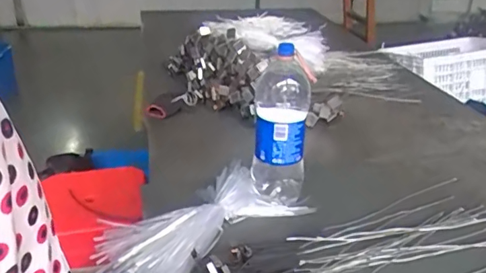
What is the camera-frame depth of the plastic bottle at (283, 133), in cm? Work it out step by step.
Opposite edges: (291, 42), (270, 198)
Actual span parallel to the image plane ≈ 30.9 cm
Apparent span = √((291 − 270)² + (198 − 42)²) = 157 px
Focal length ≈ 500 px
Depth = focal length × actual span ÷ apparent span = 500 × 30.9 ÷ 157 = 98.4 cm
